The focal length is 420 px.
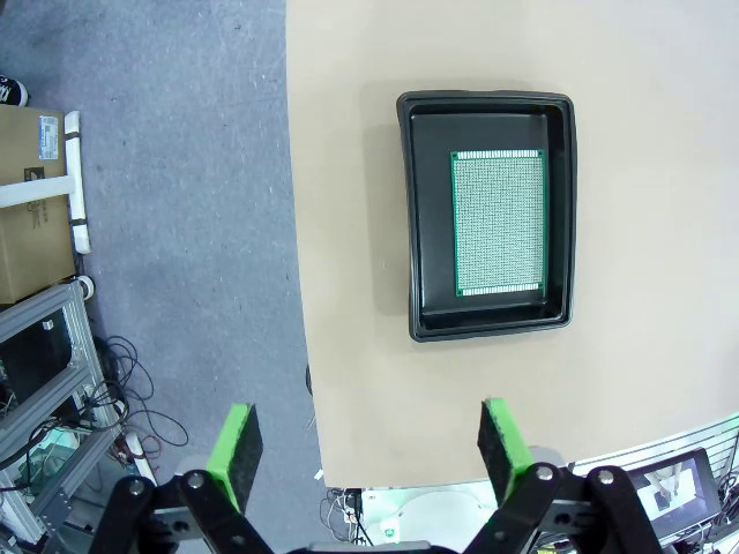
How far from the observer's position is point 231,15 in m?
1.017

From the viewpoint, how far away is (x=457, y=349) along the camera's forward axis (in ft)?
1.189

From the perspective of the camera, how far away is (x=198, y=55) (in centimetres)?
105.2

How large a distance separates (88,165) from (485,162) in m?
1.365

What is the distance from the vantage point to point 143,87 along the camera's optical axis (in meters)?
1.074

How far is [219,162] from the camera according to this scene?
1.151 meters

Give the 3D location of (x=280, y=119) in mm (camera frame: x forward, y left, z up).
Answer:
(1117, 257, 469)

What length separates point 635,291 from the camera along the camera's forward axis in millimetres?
349

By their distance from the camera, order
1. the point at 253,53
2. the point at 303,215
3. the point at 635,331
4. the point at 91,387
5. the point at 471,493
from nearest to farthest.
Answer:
the point at 303,215 → the point at 635,331 → the point at 471,493 → the point at 253,53 → the point at 91,387

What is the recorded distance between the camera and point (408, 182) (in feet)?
0.945

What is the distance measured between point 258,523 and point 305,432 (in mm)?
613

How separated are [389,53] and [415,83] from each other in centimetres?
3.2

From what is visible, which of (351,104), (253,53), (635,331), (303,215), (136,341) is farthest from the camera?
(136,341)

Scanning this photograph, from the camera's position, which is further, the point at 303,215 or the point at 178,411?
the point at 178,411

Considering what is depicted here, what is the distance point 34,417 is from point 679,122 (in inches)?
58.69

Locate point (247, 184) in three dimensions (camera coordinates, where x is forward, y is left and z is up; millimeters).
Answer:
(1172, 360, 290)

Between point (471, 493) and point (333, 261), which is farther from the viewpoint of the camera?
point (471, 493)

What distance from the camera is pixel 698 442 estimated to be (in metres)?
0.584

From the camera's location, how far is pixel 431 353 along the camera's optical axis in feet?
1.193

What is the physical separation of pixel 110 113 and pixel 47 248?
48.9cm

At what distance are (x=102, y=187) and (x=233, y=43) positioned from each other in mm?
640

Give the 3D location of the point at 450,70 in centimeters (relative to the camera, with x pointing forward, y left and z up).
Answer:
(29.5, -6.4, 16.7)

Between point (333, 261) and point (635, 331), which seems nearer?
point (333, 261)
